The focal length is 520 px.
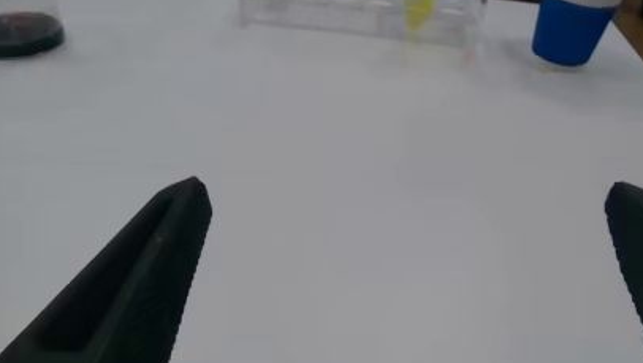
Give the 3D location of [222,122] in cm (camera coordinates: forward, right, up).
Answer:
(40.1, -7.3, 4.3)

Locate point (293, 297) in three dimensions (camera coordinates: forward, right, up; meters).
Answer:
(0.277, -0.014, -0.063)

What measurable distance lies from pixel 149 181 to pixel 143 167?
17 mm

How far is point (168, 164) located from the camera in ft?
1.18

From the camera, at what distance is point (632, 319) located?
0.880ft

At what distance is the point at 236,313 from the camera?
0.27 m

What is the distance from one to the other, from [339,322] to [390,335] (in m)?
0.03

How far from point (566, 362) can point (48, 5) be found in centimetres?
47.4

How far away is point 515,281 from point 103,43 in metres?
0.41

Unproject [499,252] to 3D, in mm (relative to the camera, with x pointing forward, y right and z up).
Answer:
(307, 110, -44)

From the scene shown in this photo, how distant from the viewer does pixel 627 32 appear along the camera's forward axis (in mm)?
2497

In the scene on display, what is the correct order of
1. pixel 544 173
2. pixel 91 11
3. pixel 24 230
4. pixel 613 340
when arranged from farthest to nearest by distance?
pixel 91 11
pixel 544 173
pixel 24 230
pixel 613 340

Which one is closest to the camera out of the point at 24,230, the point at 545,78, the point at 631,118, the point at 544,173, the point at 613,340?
the point at 613,340

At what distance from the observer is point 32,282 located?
27.9 cm

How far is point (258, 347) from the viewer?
0.25m

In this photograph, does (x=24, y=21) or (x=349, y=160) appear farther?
(x=24, y=21)

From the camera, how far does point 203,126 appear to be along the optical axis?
39.8cm

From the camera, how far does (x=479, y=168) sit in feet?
1.22

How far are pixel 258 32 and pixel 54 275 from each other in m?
0.32

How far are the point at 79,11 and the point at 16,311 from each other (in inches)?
14.55

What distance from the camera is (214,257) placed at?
297 millimetres

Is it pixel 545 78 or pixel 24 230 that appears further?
pixel 545 78

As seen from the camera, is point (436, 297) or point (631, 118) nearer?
point (436, 297)
